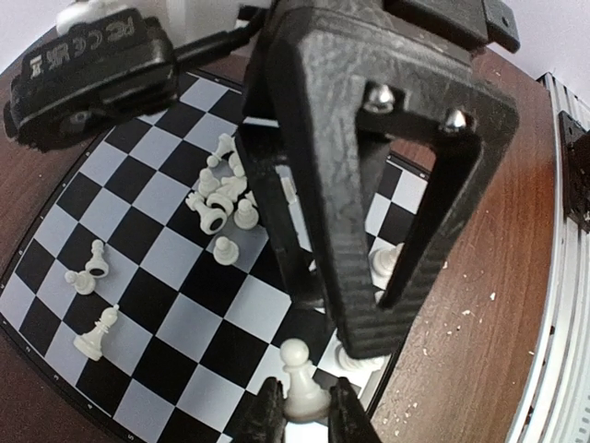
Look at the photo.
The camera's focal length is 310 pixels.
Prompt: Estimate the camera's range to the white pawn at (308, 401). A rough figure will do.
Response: Estimated at 0.08 m.

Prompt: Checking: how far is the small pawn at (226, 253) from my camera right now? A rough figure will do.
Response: Approximately 0.19 m.

